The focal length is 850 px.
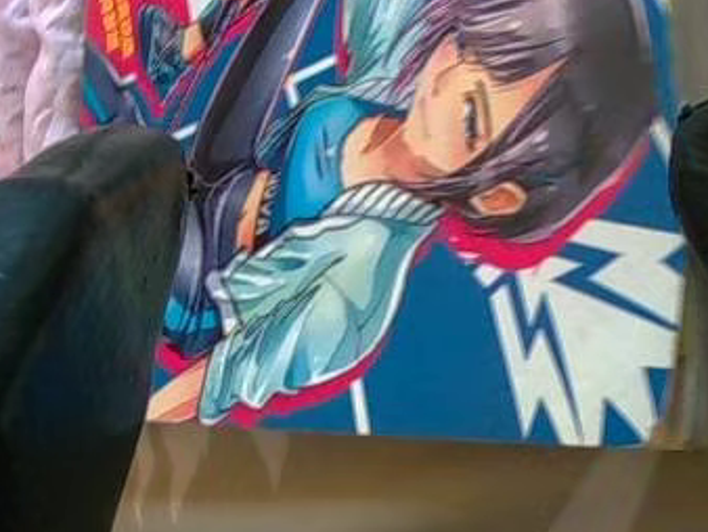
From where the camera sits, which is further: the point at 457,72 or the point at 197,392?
the point at 197,392

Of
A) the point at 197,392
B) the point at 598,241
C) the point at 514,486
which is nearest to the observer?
the point at 598,241

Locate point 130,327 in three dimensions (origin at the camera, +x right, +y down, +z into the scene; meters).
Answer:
(-0.020, 0.006, 0.080)

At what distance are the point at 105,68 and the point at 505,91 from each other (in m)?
0.171

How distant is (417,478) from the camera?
0.491 ft

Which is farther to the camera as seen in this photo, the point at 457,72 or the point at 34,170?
the point at 457,72

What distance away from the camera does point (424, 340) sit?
0.136 m

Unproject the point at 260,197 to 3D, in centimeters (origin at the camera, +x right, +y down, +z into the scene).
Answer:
(-2.0, -1.5, 18.3)

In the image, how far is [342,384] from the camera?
0.151m

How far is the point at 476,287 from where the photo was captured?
0.128 metres

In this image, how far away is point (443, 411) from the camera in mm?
131

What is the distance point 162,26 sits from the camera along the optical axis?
23.5 centimetres

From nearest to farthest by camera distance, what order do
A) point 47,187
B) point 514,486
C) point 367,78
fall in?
point 47,187 < point 514,486 < point 367,78

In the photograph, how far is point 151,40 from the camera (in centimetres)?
23.9

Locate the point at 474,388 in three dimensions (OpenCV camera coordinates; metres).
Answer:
(0.018, 0.019, 0.126)

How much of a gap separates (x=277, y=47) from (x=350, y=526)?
103 mm

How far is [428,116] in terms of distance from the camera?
142mm

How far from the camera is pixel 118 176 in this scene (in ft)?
0.255

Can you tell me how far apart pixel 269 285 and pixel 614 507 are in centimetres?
8.4

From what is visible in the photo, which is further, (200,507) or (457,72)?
(200,507)

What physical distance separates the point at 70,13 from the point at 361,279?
0.609 feet

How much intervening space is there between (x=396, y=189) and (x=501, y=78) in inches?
1.14

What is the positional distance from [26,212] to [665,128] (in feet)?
0.254
